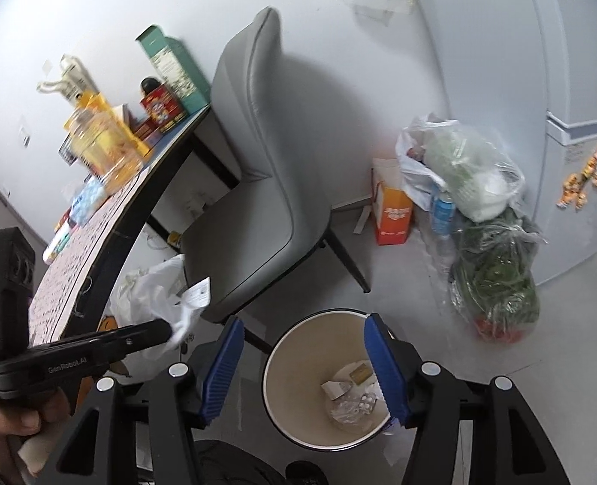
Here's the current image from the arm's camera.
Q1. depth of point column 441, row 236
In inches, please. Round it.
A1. Approximately 26 inches.

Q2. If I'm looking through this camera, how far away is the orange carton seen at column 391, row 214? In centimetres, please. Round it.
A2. It's about 86 centimetres away.

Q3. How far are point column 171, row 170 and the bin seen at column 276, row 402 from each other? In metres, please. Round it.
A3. roughly 0.51 metres

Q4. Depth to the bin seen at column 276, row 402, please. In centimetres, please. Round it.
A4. Estimated at 39 centimetres.

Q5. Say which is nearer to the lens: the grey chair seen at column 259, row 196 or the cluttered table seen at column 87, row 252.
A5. The cluttered table is nearer.

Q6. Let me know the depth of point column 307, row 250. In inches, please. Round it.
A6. Roughly 24 inches.

